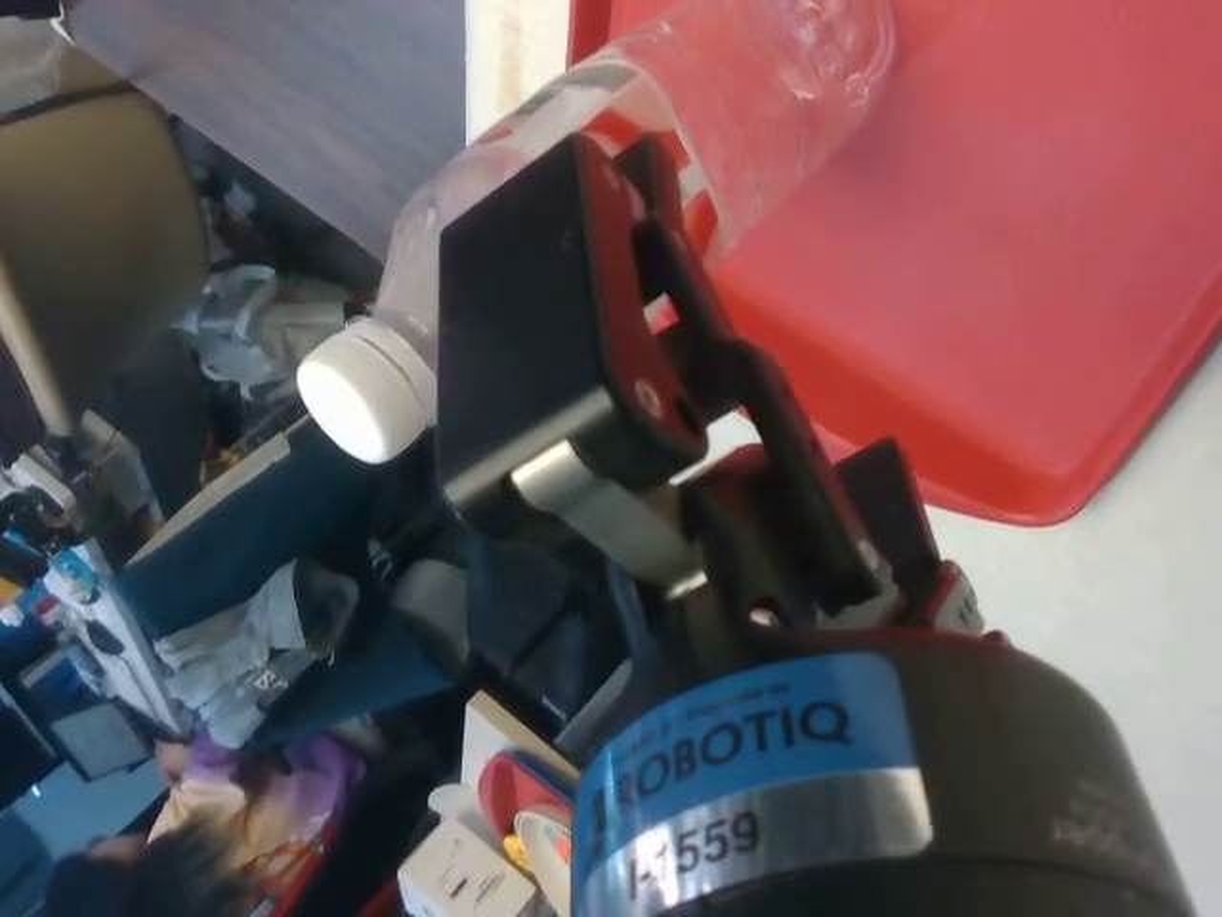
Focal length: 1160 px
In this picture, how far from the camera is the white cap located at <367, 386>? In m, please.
I'd say 0.270 meters.
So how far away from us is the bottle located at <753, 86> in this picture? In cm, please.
Its depth is about 33.5 centimeters.
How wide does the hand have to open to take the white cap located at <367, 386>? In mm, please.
Approximately 31 millimeters.
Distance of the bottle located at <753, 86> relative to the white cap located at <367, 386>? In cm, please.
Approximately 14.8 centimeters.
